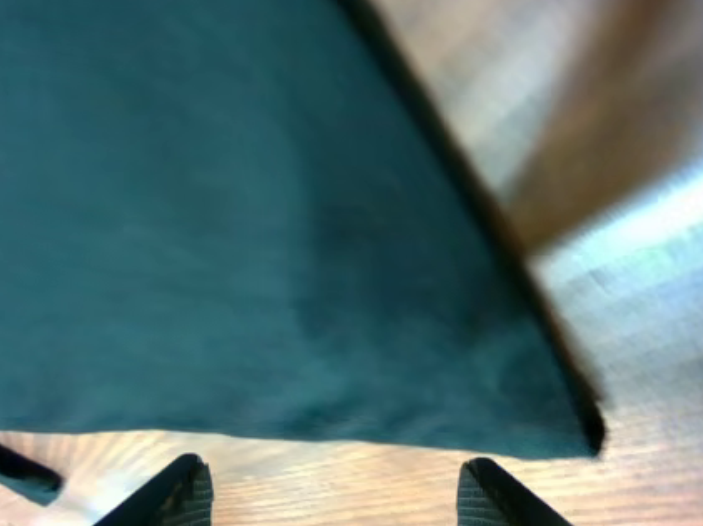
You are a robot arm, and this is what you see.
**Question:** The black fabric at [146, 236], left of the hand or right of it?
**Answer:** left

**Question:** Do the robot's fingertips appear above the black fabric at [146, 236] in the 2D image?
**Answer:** no

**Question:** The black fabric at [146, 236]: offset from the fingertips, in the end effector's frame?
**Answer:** 4.1 cm to the left, 3.2 cm up, 3.9 cm forward

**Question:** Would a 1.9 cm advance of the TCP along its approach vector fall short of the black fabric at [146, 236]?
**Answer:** yes

